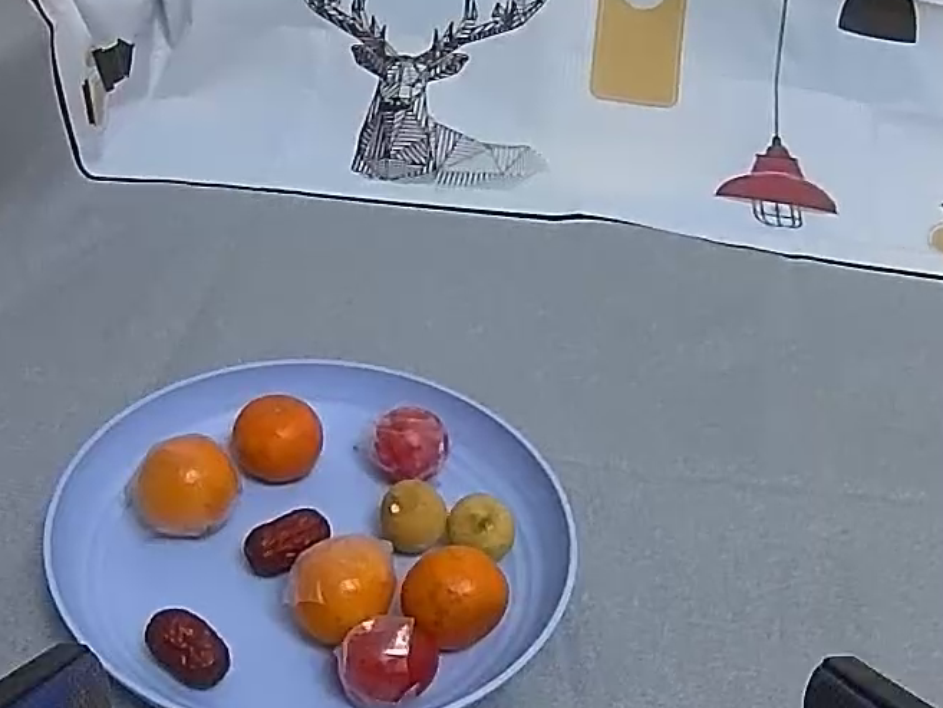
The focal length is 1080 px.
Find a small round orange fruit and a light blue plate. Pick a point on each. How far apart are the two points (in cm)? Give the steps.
Small round orange fruit: pixel (455, 595), depth ≈ 36.2 cm
Light blue plate: pixel (112, 569), depth ≈ 38.7 cm
Offset in the image plane ≈ 12.9 cm
Depth offset = 38.7 − 36.2 = 2.5 cm
Straight-line distance = √(offset in the image plane² + depth offset²) = √(12.9² + 2.5²) = 13.1 cm
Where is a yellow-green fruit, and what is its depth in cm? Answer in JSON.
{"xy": [408, 510], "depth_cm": 40.5}
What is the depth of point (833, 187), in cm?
66.6
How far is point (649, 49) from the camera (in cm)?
68.7
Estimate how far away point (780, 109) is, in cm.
68.3
